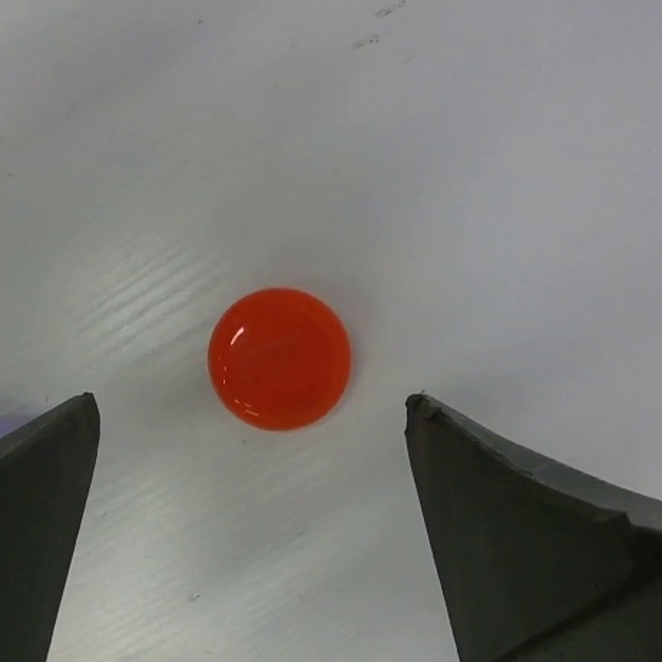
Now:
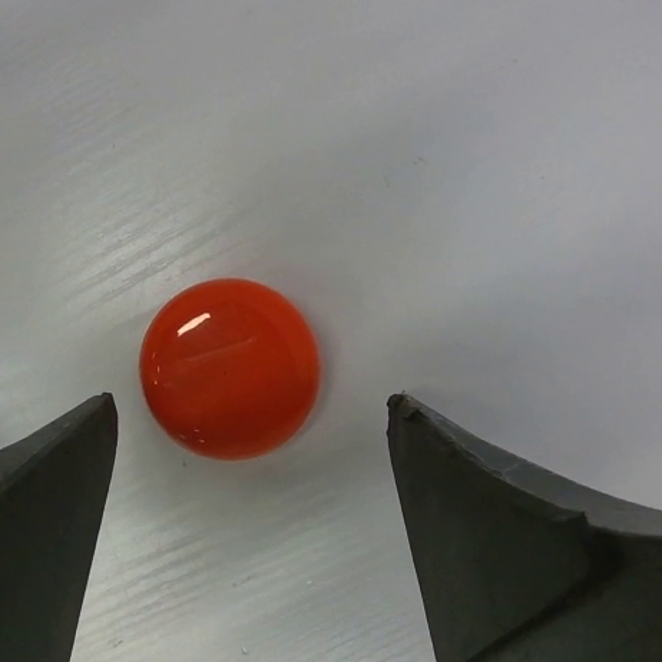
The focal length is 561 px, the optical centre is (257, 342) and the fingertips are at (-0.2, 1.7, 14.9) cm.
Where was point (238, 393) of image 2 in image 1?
[289, 376]
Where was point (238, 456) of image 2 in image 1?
[290, 427]
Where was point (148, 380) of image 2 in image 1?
[215, 371]
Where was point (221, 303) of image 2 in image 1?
[272, 306]
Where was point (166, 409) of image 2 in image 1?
[232, 392]
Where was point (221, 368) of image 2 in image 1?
[274, 358]
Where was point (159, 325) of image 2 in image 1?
[223, 326]
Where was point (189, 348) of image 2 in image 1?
[248, 344]
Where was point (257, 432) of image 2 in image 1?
[305, 406]
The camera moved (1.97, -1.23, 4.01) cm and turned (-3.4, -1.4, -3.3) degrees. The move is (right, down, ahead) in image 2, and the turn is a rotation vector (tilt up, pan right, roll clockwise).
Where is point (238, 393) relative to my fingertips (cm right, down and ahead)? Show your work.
Same point in image 1: (289, 376)
Lens distortion: small
Corrected for the turn = (289, 376) rotated by (3.4, 1.4, 3.3) degrees = (302, 345)
Disparity in x = 302 - 238 = 64 px
Pixels from centre = 302 - 257 = 45 px
Depth = (focal length * move right - pixels from centre * move ahead) / disparity = (561 * 1.97 - 45 * 4.01) / 64 = (1105.17 - 180.45) / 64 = 924.72 / 64 = 14.4 cm
Right of the camera = (x - centre x) * depth / focal length = (238 - 257) * 14.4 / 561 = -0.5 cm
Down from the camera = (y - centre y) * depth / focal length = (393 - 342) * 14.4 / 561 = 1.3 cm
From the fingertips = (right, down, depth) - fingertips = (-0.5, 1.3, 14.4) - (-0.2, 1.7, 14.9) = (-0.3, -0.4, -0.5) cm
Between the fingers? yes
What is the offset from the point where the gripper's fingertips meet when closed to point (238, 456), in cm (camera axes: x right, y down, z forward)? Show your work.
Same point in image 1: (290, 427)
Lens distortion: small
Corrected for the turn = (290, 427) rotated by (3.4, 1.4, 3.3) degrees = (300, 395)
Disparity in x = 300 - 238 = 62 px
Pixels from centre = 300 - 257 = 43 px
Depth = (focal length * move right - pixels from centre * move ahead) / disparity = (561 * 1.97 - 43 * 4.01) / 62 = (1105.17 - 172.43) / 62 = 932.74 / 62 = 15.0 cm
Right of the camera = (x - centre x) * depth / focal length = (238 - 257) * 15.0 / 561 = -0.5 cm
Down from the camera = (y - centre y) * depth / focal length = (456 - 342) * 15.0 / 561 = 3.0 cm
From the fingertips = (right, down, depth) - fingertips = (-0.5, 3.0, 15.0) - (-0.2, 1.7, 14.9) = (-0.3, 1.3, 0.1) cm
Between the fingers? yes
